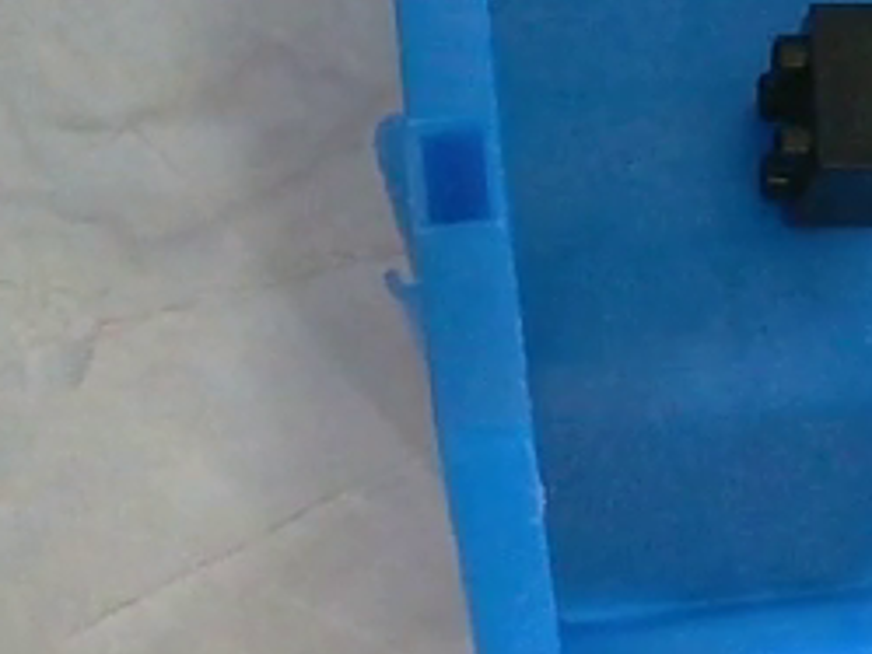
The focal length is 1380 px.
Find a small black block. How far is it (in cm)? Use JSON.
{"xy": [845, 92], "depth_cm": 24.1}
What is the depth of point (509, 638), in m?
0.182
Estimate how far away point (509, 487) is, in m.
0.158
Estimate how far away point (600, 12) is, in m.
0.276
